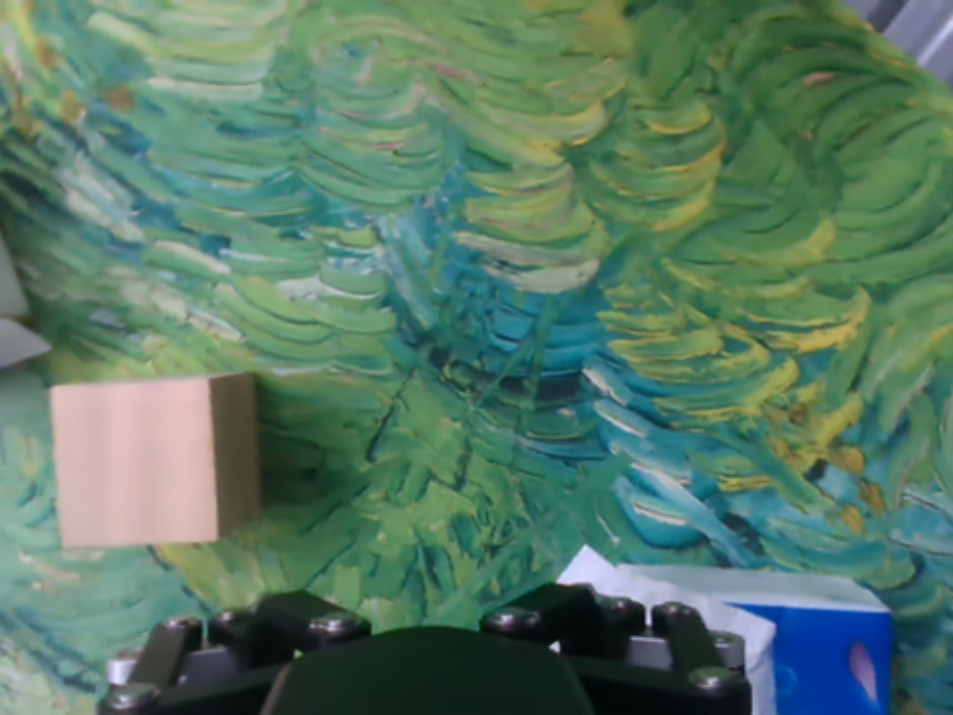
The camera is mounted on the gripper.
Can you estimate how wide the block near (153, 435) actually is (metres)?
0.074 m
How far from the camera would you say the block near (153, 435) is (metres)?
0.319 m
